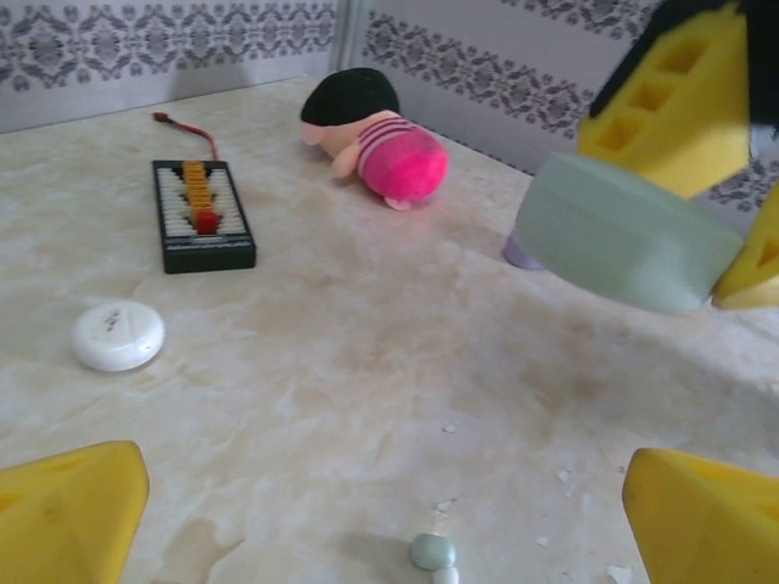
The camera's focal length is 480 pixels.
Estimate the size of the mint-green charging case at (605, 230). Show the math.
True size ≈ 4.9 cm
Edge pixels: (527, 191), (713, 284)
Size in the image = √((713 − 527)² + (284 − 191)²) = 208 px
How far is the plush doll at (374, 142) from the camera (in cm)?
52.0
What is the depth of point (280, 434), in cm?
27.0
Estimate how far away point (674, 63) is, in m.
0.13
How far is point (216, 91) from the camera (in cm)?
63.1
